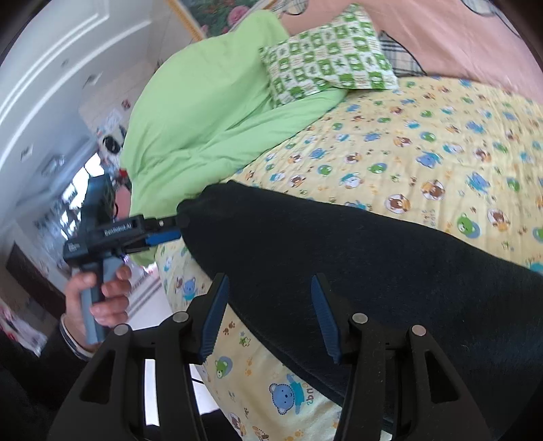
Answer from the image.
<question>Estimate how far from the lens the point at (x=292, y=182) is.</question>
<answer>Somewhere near 0.33 m.</answer>
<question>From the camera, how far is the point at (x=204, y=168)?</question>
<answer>The point at (x=204, y=168) sits about 0.46 m away.</answer>
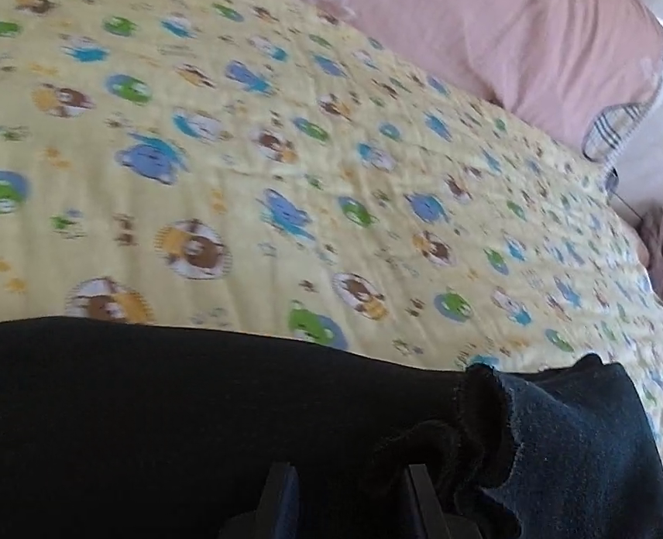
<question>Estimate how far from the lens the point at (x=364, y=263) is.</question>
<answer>Somewhere near 0.27 m.</answer>
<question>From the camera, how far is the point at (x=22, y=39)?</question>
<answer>The point at (x=22, y=39) sits about 0.22 m away.</answer>
